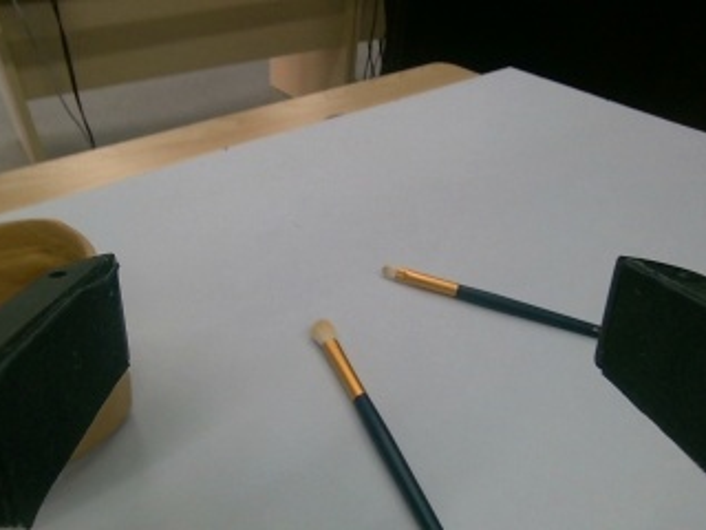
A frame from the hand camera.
Depth of the surface at (157, 118) minus depth of the surface at (656, 285)? Reply in plain English.
Estimated 74.6 inches.
How far apart, point to point, are the surface at (129, 261) and the surface at (27, 261)? Reply in plain English.
Roughly 3.8 inches.
Along the viewing direction, how far away is the surface at (62, 60)? Reply in plain English.
Its depth is about 49.9 inches.
Determine whether the surface at (301, 146) is positioned at a distance of less than 29 inches from the camera.
yes
i need the depth for the surface at (129, 261)
Reply in plain English.
Somewhere near 10.9 inches.
